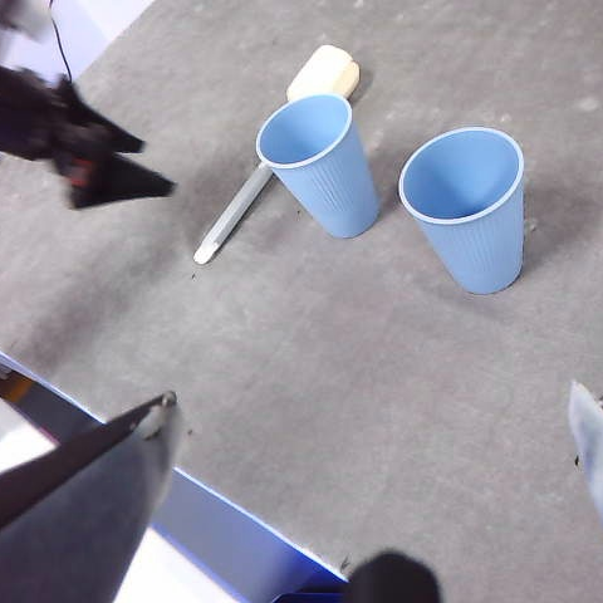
**right of the claw: the ribbed blue cup seen at (310, 143)?**
No.

**you need to point at the ribbed blue cup seen at (310, 143) - up or down in your camera picture? Reply in plain English.**
The gripper should go up.

**By how much should the gripper move forward to bring its tips level with the ribbed blue cup seen at (310, 143)? (Unit: inches) Round it. Reply in plain English.**
About 15 in, forward only.

